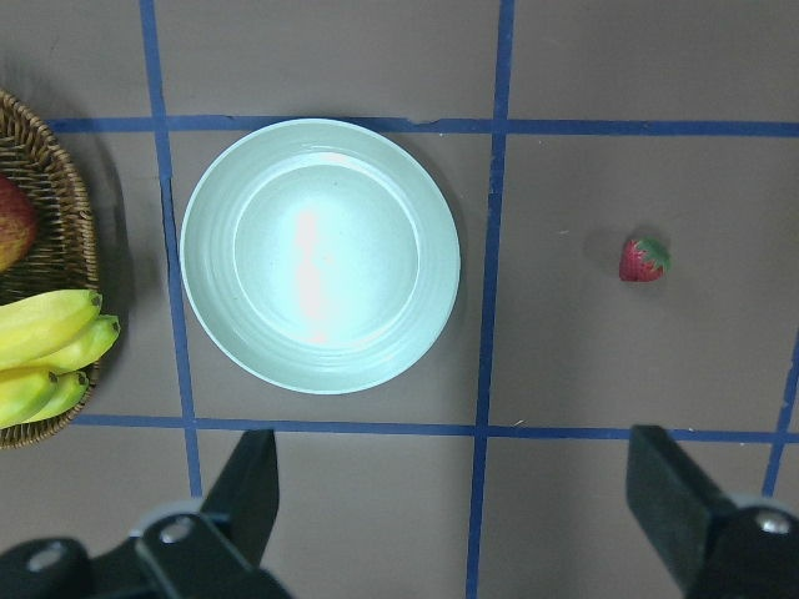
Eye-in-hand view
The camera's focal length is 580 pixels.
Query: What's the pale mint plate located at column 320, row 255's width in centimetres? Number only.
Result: 19.6
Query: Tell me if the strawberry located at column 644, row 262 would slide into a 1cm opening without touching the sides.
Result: no
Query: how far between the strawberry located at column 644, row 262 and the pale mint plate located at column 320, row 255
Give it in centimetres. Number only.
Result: 22.7
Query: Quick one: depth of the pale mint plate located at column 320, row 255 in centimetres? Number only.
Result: 42.7
